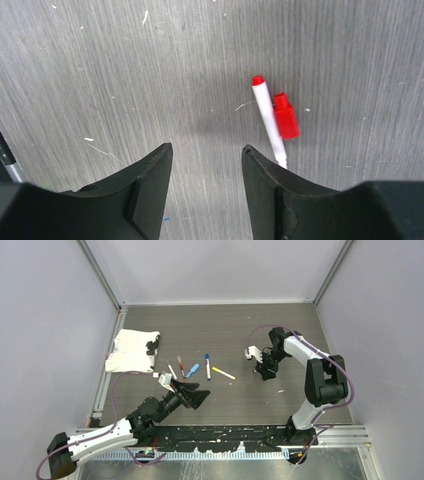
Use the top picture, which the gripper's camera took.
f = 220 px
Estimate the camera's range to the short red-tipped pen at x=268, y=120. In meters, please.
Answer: 0.162 m
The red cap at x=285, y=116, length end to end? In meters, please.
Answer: 0.035 m
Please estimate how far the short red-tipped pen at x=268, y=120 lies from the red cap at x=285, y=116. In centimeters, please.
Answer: 1.2 cm
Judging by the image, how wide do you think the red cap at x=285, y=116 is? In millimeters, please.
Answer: 14 mm
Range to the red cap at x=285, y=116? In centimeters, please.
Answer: 15.6 cm
